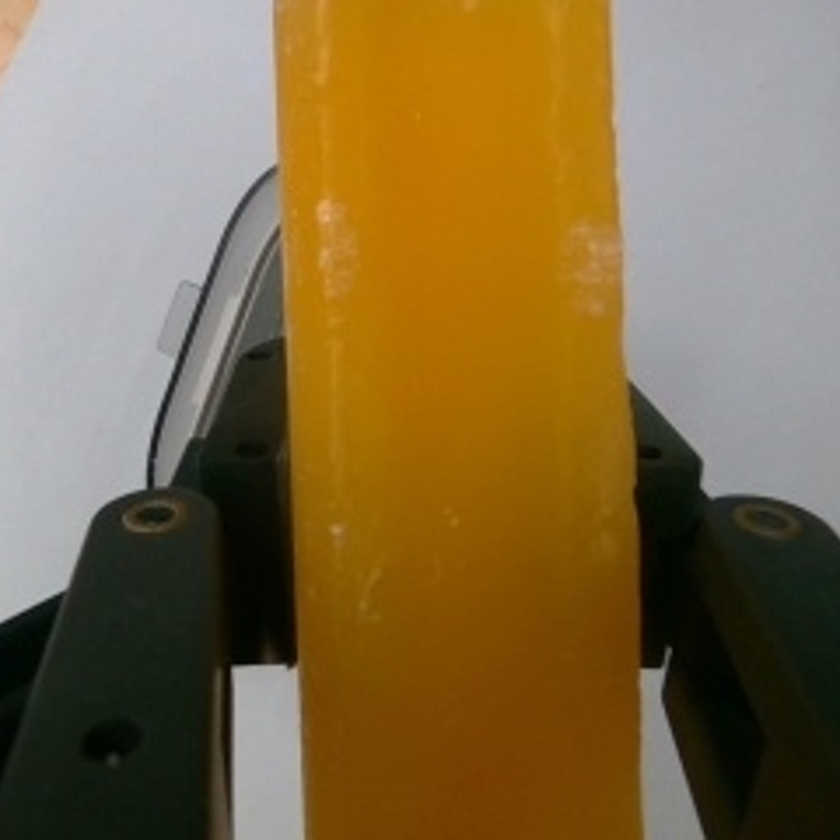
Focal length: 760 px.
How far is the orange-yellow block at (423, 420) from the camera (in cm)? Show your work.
Actual size ≈ 3.5 cm
Edge pixels: (290, 425), (629, 413)
Size in pixels = √((629 - 290)² + (425 - 413)²) = 339 px
Distance from the camera = focal length · actual size / size in pixels = 760 · 3.5 / 339 = 7.8 cm
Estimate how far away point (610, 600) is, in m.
0.076
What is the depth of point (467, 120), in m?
0.076
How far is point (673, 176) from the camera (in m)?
0.246
